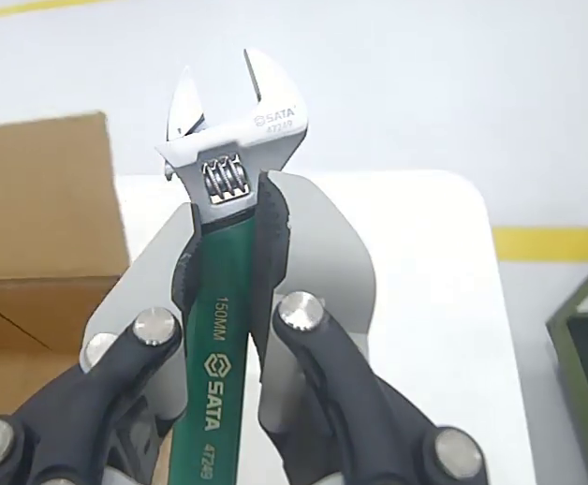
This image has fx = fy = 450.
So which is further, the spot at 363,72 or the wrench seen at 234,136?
the spot at 363,72
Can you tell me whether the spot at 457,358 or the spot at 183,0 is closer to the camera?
the spot at 457,358
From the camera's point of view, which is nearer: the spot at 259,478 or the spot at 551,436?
the spot at 259,478
